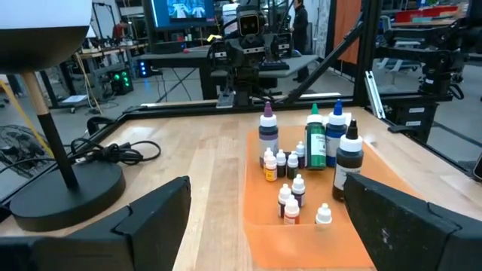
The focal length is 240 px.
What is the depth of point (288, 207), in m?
0.299
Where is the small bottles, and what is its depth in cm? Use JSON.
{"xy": [290, 203], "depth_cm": 29.8}
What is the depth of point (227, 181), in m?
0.422
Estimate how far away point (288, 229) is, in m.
0.229
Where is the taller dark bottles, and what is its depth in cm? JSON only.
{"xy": [349, 159], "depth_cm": 32.1}
